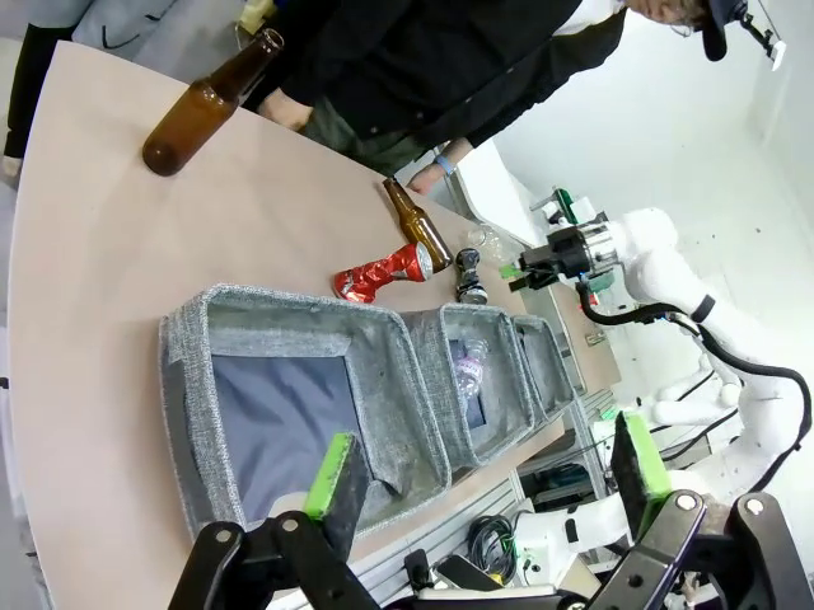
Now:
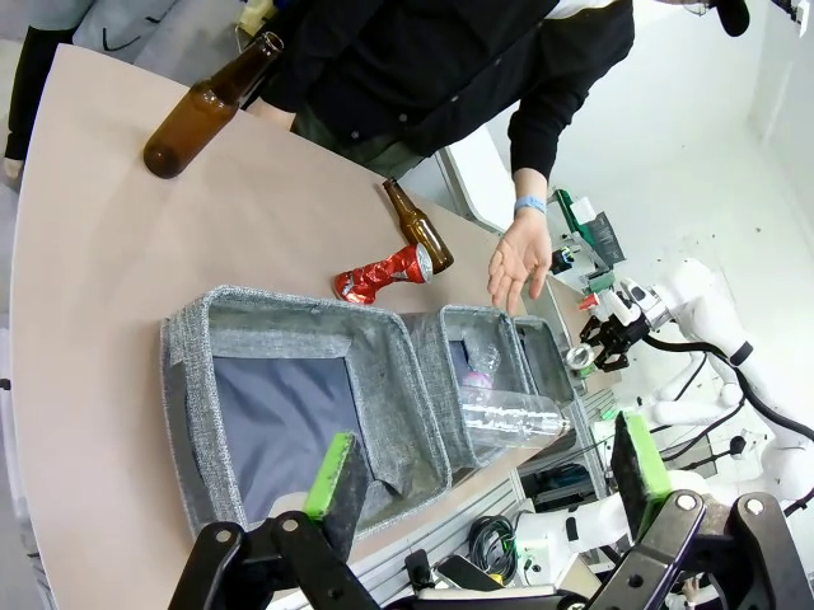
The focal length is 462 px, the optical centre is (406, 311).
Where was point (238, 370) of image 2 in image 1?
[237, 369]
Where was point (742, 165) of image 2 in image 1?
[741, 165]
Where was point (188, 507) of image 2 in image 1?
[187, 507]
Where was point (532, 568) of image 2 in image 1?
[531, 568]
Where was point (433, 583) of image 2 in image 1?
[432, 583]
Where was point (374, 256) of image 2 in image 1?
[374, 254]
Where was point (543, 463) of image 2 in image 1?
[542, 463]
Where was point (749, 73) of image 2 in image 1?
[749, 73]
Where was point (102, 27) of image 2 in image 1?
[101, 24]
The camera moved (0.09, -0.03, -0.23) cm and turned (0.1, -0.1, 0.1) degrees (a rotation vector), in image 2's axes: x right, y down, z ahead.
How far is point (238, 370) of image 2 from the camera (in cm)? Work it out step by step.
In image 1: (237, 369)
Lens distortion: too large to triangulate
Estimated depth ≈ 42.2 cm
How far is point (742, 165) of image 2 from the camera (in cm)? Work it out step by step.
In image 1: (741, 165)
Lens distortion: too large to triangulate
Estimated depth ≈ 268.4 cm
